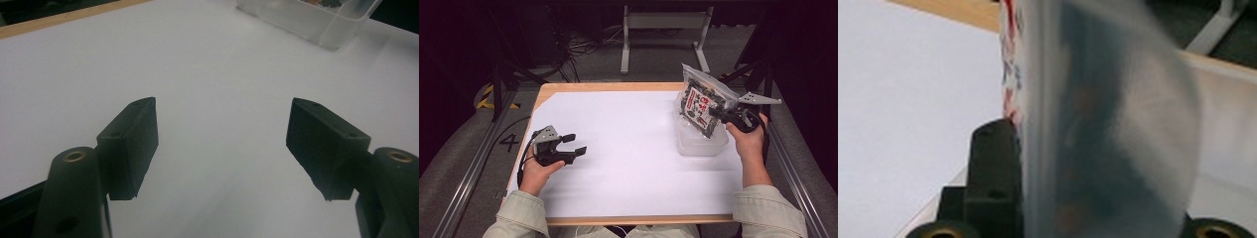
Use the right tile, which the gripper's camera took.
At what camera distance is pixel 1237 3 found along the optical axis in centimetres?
167.8

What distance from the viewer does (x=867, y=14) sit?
0.473 metres

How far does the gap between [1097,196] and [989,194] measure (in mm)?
22

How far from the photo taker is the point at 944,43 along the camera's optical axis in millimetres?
428

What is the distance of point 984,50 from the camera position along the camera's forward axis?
417 mm

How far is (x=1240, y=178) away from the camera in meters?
0.238

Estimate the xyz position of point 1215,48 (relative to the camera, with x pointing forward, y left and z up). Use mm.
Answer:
(1551, -514, 218)

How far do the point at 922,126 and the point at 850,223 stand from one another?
0.297 feet

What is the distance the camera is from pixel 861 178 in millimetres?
310

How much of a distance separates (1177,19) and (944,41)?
1405mm

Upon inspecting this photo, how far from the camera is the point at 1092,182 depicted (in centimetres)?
6.6

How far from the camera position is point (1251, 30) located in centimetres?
161.8

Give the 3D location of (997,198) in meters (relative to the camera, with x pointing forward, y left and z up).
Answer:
(0.081, 0.008, -0.013)

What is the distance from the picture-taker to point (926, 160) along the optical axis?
1.056 feet

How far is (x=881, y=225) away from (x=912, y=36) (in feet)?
0.691

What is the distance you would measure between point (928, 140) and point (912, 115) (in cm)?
3.1

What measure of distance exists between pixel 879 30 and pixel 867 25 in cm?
1.7

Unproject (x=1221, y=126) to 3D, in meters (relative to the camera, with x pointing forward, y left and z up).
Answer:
(0.235, -0.081, -0.004)
